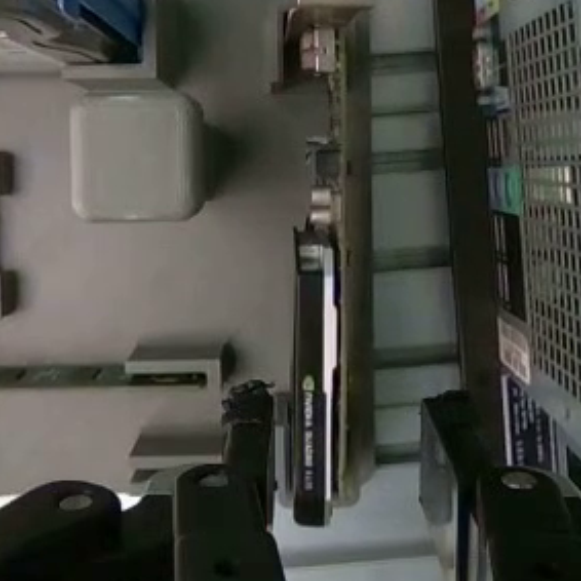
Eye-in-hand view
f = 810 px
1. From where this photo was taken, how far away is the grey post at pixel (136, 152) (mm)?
181
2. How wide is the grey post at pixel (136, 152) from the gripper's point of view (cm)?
2.9
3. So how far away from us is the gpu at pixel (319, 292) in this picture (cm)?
24.6
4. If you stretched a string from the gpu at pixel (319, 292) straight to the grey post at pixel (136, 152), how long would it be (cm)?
8.8
